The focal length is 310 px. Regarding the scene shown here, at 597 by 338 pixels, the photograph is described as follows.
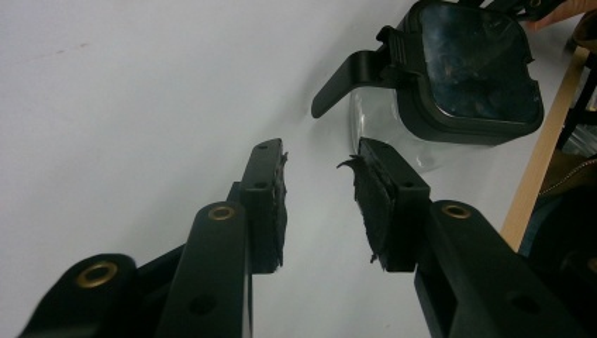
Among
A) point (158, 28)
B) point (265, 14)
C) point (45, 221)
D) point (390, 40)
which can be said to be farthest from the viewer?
point (265, 14)

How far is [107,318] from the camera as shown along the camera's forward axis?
0.161 feet

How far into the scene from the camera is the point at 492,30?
157mm

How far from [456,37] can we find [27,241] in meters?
0.249

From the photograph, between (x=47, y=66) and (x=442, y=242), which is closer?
(x=442, y=242)

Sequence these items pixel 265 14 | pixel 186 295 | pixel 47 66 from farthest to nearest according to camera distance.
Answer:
pixel 265 14
pixel 47 66
pixel 186 295

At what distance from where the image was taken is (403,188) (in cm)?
7.7

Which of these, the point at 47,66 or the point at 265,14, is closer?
the point at 47,66

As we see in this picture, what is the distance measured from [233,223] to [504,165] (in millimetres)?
264

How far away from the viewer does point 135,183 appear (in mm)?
184

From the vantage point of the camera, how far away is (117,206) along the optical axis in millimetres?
178

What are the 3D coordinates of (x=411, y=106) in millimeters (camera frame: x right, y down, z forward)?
(54, -29, 142)

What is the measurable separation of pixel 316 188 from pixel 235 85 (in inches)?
3.62

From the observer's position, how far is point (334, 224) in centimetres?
20.7

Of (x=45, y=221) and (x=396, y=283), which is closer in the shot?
(x=45, y=221)

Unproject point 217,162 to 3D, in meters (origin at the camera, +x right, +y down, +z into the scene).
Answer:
(-0.052, -0.004, 0.199)

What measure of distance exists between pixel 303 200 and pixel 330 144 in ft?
0.153

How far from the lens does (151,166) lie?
0.188 metres

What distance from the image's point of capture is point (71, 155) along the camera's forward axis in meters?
0.179

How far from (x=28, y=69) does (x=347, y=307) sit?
24.8cm

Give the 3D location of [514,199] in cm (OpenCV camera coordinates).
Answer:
(18.1, 2.6, 25.2)

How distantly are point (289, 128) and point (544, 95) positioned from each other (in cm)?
25.5

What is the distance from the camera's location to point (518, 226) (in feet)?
0.804
